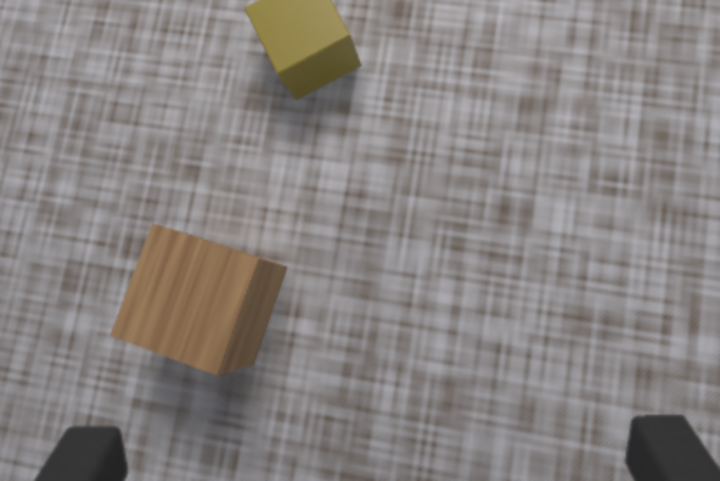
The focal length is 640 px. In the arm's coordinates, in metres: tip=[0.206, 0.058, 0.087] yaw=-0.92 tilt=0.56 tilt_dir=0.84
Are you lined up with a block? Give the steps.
Block: at (198, 301)
Where the gripper would land: (423, 359)
Error right in the image ~ -0.077 m
Error up in the image ~ 0.023 m
Image right, in the arm's axes = (cos(yaw), sin(yaw)) = (cos(-0.92), sin(-0.92)) = (0.606, -0.796)
Image up, in the arm's axes = (-sin(yaw), cos(yaw)) = (0.796, 0.606)
Move = error right * image right + error up * image up = -0.077 * (0.606, -0.796) + 0.023 * (0.796, 0.606) = (-0.028, 0.075) m
Goal = tip + move = (0.206, 0.058) + (-0.028, 0.075) = (0.178, 0.133) m
Distance to move = sqrt((-0.028)**2 + 0.075**2) = 0.080 m
Lined up (within 0.02 m)? 0.080 >= 0.02, so no
